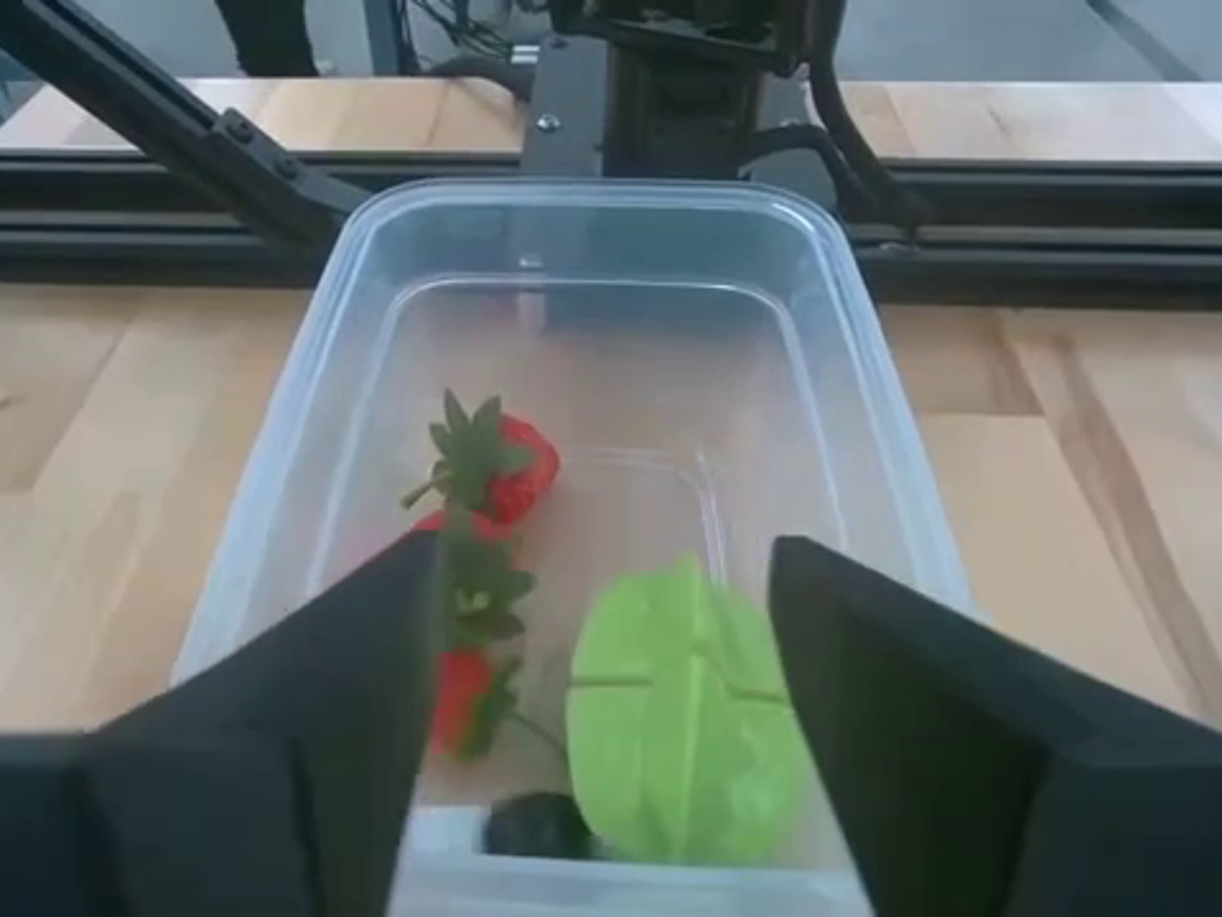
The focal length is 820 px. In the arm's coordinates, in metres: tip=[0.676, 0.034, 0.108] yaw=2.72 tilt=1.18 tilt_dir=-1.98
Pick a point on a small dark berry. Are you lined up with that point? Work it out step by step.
Small dark berry: pixel (538, 821)
Going straight down, the gripper lands at: (599, 772)
Gap right in the picture ≈ -0.012 m
Gap up in the picture ≈ 0.007 m (as if seen from straight overhead; perspective puts the point's pixel below the landing spot)
Picture right, in the arm's axes = (cos(yaw), sin(yaw)) = (cos(2.72), sin(2.72)) = (-0.912, 0.409)
Picture up, in the arm's axes = (-sin(yaw), cos(yaw)) = (-0.409, -0.912)
Move = gap right × picture right + gap up × picture up = -0.012 × (-0.912, 0.409) + 0.007 × (-0.409, -0.912) = (0.008, -0.011) m
New position = tip + move = (0.676, 0.034) + (0.008, -0.011) = (0.684, 0.023) m
Distance to move = √(0.008² + (-0.011)²) = 0.014 m
Lined up (within 0.02 m)? 0.014 < 0.02, so yes
